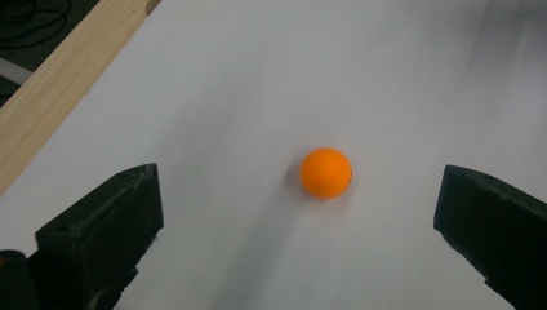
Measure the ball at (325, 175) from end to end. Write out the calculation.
Physical size: about 4.0 cm
Edge pixels: (325, 147), (325, 199)
Size in pixels = 199 - 147 = 52 px
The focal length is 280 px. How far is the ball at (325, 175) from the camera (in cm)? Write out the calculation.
Depth = focal length * physical size / size in pixels = 280 * 4.0 / 52 = 21.5 cm
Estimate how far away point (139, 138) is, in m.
0.268
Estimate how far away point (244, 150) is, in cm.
25.9
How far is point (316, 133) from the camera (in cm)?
26.2
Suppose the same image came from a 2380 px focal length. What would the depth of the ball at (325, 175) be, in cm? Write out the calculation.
Depth = focal length * physical size / size in pixels = 2380 * 4.0 / 52 = 183.1 cm
